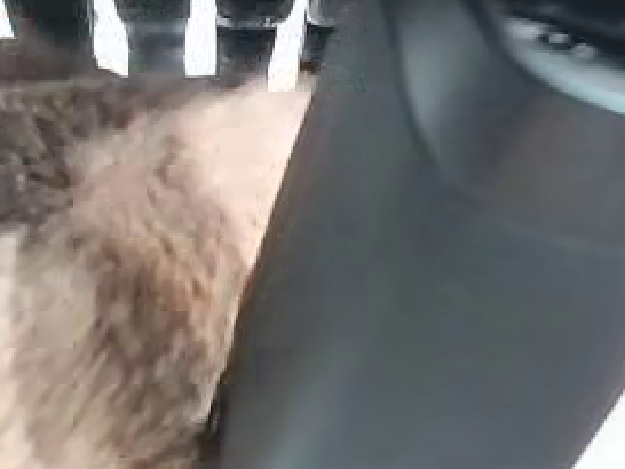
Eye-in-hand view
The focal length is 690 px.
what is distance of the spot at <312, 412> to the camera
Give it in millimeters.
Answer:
Roughly 79 millimeters
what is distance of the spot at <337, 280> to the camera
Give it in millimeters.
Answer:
Roughly 70 millimeters
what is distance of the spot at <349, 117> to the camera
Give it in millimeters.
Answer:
Roughly 64 millimeters
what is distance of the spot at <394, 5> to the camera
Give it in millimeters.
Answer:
Roughly 60 millimeters
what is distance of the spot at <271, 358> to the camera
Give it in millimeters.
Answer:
Roughly 81 millimeters
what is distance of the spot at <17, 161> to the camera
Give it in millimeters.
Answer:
Roughly 94 millimeters
